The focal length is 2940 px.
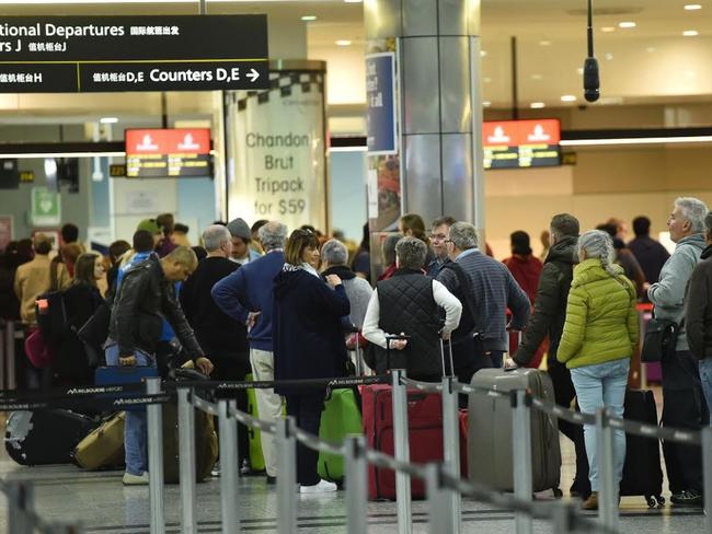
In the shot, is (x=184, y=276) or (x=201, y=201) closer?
(x=184, y=276)

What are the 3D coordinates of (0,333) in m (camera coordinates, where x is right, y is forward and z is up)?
(-3.55, 29.36, -0.66)

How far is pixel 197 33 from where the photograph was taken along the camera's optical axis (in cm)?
2127

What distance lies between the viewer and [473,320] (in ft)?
56.1

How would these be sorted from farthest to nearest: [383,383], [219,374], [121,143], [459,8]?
1. [121,143]
2. [459,8]
3. [219,374]
4. [383,383]

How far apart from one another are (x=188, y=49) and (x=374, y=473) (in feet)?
18.3

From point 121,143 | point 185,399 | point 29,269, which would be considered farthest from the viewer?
point 121,143

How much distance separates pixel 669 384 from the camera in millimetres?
15616

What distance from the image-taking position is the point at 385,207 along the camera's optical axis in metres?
22.8

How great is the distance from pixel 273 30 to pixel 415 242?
512 inches

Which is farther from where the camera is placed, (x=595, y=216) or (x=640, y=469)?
(x=595, y=216)

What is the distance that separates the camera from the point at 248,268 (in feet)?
58.6

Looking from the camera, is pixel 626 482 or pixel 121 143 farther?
pixel 121 143

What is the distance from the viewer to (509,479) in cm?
1584

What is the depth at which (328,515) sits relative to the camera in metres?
15.7

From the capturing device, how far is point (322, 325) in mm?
16565

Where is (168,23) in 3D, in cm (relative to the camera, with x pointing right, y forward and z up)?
(-135, 2123, 176)

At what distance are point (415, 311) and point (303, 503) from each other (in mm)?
1269

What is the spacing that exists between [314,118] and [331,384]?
1381cm

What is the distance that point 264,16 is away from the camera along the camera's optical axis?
2124 cm

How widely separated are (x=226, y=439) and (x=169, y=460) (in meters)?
6.70

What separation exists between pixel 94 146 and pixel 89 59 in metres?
14.0

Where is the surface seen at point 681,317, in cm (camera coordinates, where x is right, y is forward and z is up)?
(170, 1536, -27)
